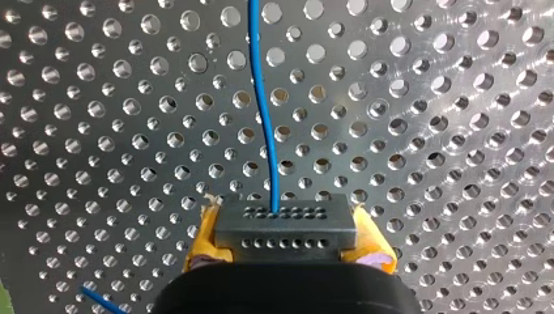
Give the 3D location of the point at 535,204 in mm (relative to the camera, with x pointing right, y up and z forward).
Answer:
(142, -20, 218)

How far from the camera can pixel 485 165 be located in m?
0.211

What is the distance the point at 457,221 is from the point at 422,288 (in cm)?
5.1

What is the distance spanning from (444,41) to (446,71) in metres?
0.014

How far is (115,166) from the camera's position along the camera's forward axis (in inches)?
8.98

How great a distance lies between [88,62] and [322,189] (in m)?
0.141

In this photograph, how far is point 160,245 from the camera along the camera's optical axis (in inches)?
9.79

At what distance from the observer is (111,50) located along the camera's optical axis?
0.201 m

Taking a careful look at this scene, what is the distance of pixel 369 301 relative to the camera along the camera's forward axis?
0.243 ft

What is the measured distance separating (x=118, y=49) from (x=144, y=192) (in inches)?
3.24

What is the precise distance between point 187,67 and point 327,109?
0.246 feet

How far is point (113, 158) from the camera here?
0.742 feet

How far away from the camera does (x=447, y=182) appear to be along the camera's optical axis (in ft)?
0.709

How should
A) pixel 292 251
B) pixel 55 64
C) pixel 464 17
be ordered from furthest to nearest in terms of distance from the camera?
pixel 55 64
pixel 464 17
pixel 292 251

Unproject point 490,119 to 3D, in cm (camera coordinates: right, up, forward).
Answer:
(10.8, 2.5, 20.1)

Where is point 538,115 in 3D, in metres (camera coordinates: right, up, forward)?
(0.131, 0.026, 0.198)

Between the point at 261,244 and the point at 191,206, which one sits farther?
the point at 191,206

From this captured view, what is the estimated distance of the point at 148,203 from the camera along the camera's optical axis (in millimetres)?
237

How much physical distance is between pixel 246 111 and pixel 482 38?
12.0 centimetres

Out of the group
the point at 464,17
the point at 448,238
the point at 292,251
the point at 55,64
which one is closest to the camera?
the point at 292,251

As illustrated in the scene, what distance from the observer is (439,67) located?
0.629 ft

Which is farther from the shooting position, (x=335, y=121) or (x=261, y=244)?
(x=335, y=121)

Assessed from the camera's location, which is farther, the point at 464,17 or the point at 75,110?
the point at 75,110
